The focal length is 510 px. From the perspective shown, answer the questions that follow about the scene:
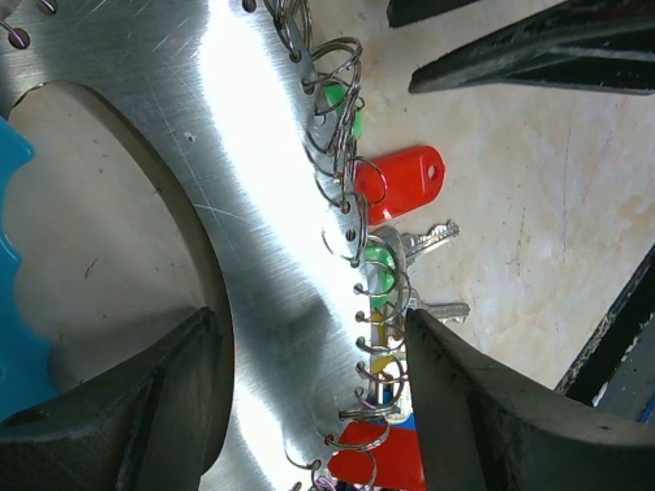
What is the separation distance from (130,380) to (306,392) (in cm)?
8.5

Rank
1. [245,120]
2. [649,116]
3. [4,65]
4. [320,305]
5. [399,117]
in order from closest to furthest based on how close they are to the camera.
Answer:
[4,65]
[245,120]
[320,305]
[399,117]
[649,116]

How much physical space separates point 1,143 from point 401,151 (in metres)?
0.128

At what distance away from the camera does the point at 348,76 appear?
0.557 ft

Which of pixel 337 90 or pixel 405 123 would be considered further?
pixel 405 123

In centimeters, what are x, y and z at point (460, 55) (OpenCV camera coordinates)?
(3.6, -5.1, 13.9)

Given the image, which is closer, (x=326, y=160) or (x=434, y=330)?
(x=434, y=330)

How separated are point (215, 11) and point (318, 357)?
10.8 centimetres

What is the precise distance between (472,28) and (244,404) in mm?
165

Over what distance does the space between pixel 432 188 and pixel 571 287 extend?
130 millimetres

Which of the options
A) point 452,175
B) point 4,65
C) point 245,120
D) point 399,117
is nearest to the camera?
point 4,65

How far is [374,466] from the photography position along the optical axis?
0.586ft

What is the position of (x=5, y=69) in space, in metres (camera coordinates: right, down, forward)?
(-0.072, -0.040, 0.112)

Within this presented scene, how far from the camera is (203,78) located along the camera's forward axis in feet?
0.449

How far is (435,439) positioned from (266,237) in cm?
7.4

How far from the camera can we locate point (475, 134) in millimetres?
213

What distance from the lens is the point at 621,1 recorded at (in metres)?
0.114

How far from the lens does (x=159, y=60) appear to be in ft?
0.428

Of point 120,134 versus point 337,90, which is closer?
point 120,134

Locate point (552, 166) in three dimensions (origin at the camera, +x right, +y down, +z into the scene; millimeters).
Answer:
(109, -38, 250)

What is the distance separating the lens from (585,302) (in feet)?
0.949

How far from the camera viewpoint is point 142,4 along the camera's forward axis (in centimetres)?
12.6

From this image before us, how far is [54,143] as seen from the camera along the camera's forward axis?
0.121 m
